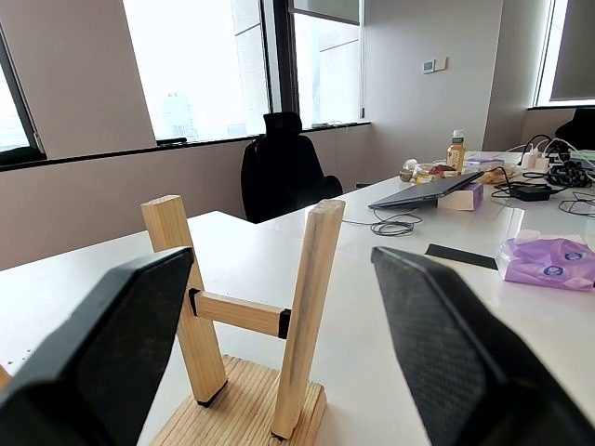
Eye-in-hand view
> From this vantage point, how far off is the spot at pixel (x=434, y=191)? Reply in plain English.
It's roughly 817mm from the lens.
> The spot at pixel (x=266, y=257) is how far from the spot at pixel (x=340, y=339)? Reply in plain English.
They're about 303mm apart.
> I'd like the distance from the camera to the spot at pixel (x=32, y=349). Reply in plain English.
Roughly 430mm.
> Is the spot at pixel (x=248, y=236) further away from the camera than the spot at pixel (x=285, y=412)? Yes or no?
Yes
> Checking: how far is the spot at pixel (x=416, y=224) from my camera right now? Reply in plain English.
I'd say 767mm.
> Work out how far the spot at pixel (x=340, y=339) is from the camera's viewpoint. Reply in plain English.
Close to 402mm.
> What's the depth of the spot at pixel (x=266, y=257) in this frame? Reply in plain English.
Roughly 658mm.
